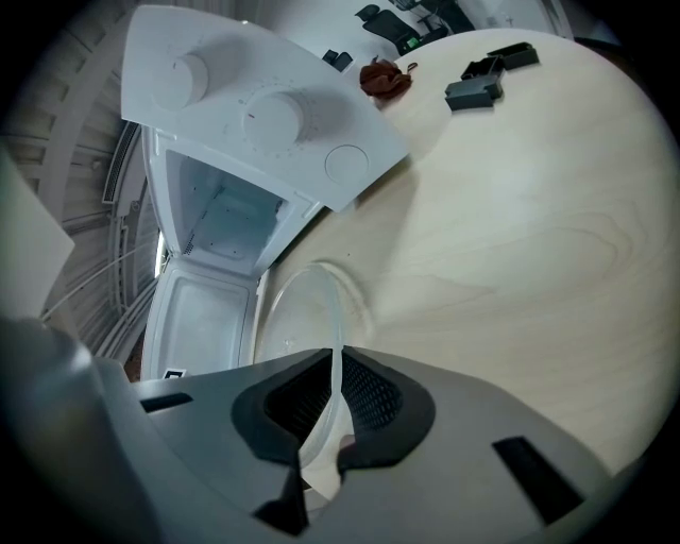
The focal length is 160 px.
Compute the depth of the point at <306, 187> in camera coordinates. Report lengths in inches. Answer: 5.5 in.
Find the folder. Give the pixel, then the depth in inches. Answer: No folder in this image.
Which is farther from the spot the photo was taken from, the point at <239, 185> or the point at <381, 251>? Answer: The point at <239, 185>.
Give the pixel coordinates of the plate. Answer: <303, 309>
